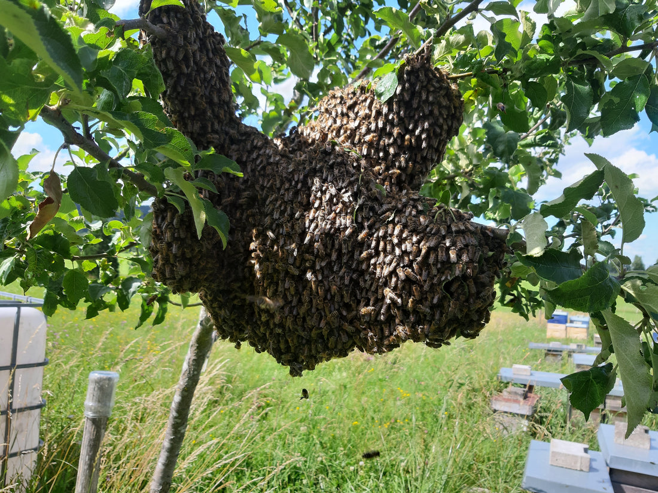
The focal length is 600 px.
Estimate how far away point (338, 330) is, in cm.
53.8
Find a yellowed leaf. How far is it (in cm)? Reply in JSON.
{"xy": [47, 204], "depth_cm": 48.1}
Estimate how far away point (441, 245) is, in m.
0.488
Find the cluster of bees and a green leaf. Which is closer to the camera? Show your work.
Cluster of bees: at (393, 123), depth ≈ 59.5 cm
Green leaf: at (630, 367), depth ≈ 43.2 cm
Comparison: 43.2 < 59.5
Closer: green leaf
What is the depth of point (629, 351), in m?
0.432
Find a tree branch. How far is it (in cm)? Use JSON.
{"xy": [93, 149], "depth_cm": 46.1}
